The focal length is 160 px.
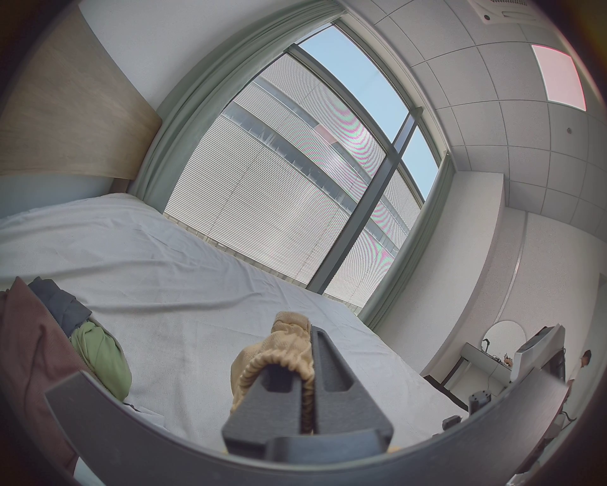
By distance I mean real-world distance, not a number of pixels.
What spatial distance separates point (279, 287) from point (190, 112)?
118.5 centimetres

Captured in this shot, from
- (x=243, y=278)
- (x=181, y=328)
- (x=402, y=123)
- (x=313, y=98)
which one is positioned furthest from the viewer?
(x=402, y=123)

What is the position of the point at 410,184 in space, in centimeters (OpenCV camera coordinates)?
(130.5, -71.0, 170.1)

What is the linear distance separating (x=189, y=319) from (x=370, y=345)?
3.316 ft

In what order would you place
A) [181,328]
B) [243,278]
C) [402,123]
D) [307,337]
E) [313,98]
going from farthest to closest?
[402,123]
[313,98]
[243,278]
[181,328]
[307,337]

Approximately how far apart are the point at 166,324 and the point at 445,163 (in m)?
3.093

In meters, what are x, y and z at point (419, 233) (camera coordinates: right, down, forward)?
(1.390, -0.119, 1.706)

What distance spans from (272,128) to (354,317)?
1.659m

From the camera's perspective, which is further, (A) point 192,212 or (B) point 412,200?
(B) point 412,200

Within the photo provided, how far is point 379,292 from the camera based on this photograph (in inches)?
66.27

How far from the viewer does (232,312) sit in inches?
19.41

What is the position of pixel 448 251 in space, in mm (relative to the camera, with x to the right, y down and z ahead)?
(1779, 91, 1593)

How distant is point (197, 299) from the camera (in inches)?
16.83

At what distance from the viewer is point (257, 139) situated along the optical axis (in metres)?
1.021

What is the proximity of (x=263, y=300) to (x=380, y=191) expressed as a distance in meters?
1.394

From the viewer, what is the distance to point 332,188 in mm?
1383

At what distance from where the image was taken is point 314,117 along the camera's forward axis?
3.757 feet

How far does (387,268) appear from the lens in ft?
6.096

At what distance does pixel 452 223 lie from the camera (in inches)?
66.13

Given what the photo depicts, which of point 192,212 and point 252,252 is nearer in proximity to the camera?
point 192,212

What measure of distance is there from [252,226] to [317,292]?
798 mm

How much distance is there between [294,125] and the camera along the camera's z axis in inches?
43.41

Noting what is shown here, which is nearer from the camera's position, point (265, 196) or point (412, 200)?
point (265, 196)
